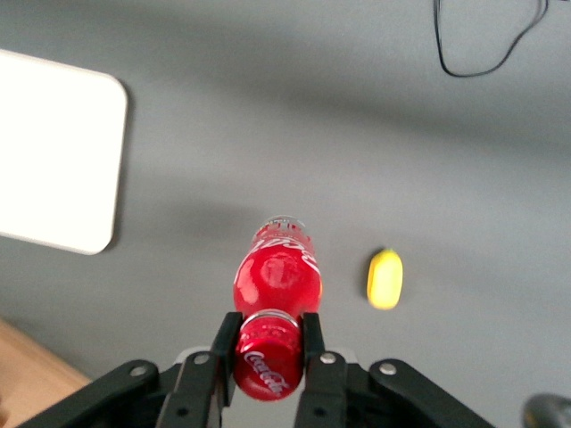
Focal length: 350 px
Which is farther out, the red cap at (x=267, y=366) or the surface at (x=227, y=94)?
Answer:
The surface at (x=227, y=94)
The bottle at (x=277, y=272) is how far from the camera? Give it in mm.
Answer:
Approx. 174 millimeters
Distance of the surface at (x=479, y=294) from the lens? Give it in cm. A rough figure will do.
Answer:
Approx. 54 centimeters
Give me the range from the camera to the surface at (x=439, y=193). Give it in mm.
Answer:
Approx. 503 millimeters
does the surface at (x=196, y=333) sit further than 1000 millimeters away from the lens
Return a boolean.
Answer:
False
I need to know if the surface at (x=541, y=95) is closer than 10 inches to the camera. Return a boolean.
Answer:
False
